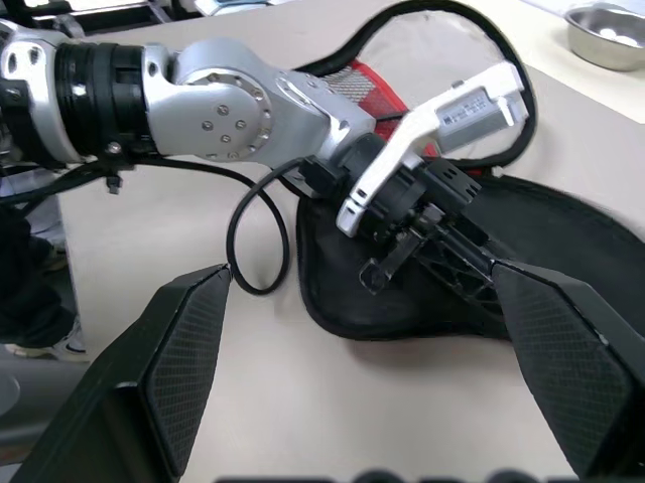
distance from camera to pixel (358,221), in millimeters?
218
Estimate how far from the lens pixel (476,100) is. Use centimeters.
18.9
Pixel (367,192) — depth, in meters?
0.204
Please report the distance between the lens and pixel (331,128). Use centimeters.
22.7
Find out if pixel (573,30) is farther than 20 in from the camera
Yes.
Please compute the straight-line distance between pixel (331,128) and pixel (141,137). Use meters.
0.102
